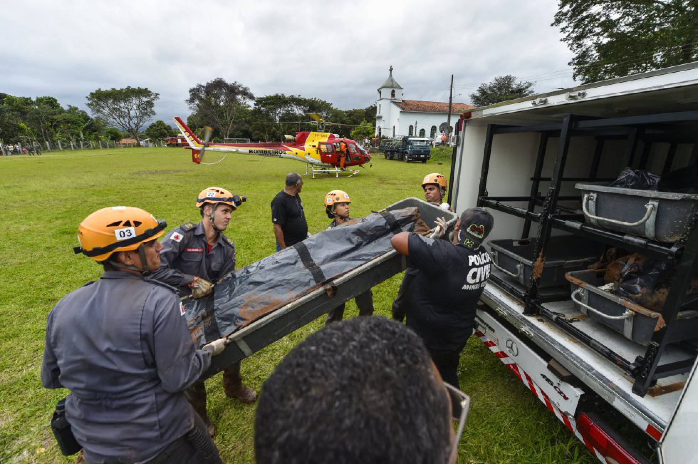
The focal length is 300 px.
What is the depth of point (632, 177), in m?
2.258
